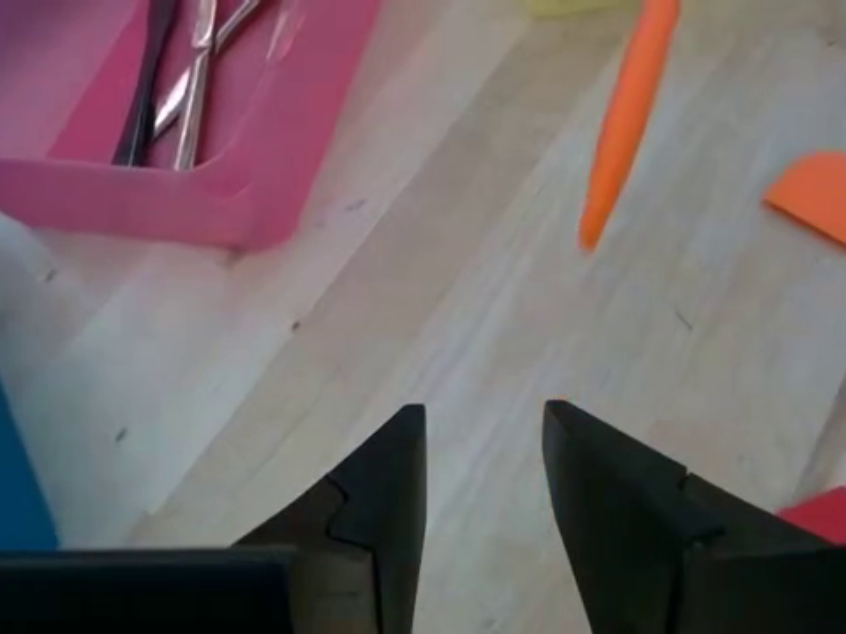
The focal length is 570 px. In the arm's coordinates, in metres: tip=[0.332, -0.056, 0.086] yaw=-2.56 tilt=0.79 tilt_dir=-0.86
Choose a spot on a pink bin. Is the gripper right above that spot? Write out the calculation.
Pink bin: pixel (0, 117)
Going straight down, the gripper lands at: (491, 495)
Error right in the picture ≈ -0.246 m
Error up in the picture ≈ 0.193 m
Picture right, in the arm's axes = (cos(yaw), sin(yaw)) = (cos(-2.56), sin(-2.56)) = (-0.836, -0.549)
Picture up, in the arm's axes = (-sin(yaw), cos(yaw)) = (0.549, -0.836)
Move = error right * picture right + error up * picture up = -0.246 * (-0.836, -0.549) + 0.193 * (0.549, -0.836) = (0.312, -0.026) m
Target = tip + move = (0.332, -0.056) + (0.312, -0.026) = (0.644, -0.082) m
Length of the move = sqrt(0.312^2 + (-0.026)^2) = 0.313 m
Lined up (within 0.02 m)? 0.313 >= 0.02, so no
